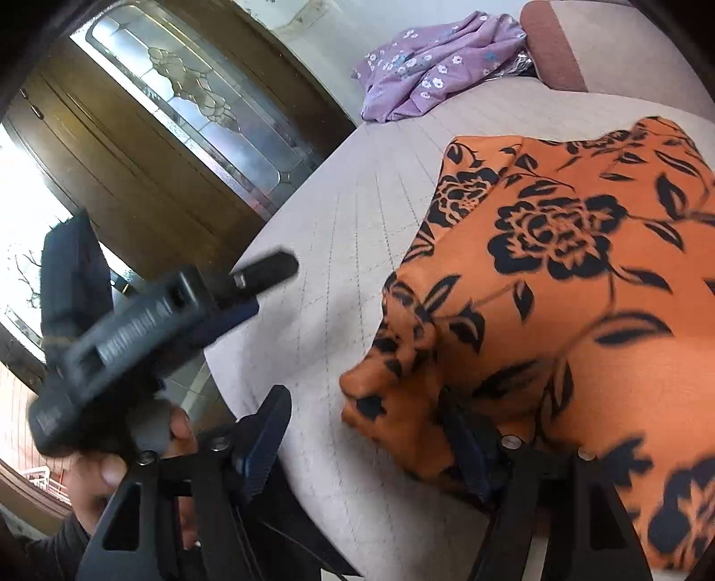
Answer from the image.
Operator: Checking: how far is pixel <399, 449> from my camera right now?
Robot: 9.7 centimetres.
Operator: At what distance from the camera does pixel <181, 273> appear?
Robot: 9.6 centimetres.
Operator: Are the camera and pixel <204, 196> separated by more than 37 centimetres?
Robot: Yep.
